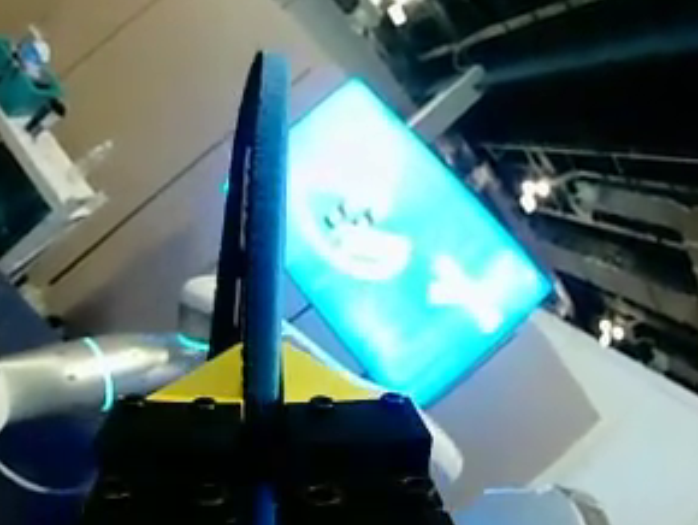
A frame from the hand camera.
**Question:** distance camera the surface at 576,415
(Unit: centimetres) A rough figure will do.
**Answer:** 251cm

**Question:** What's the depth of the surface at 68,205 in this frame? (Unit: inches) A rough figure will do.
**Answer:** 64in

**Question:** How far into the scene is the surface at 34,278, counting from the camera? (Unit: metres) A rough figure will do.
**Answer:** 2.06m

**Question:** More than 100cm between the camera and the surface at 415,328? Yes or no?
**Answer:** yes

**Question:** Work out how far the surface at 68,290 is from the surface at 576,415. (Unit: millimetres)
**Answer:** 2637mm

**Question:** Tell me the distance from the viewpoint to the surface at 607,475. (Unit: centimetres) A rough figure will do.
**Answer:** 222cm

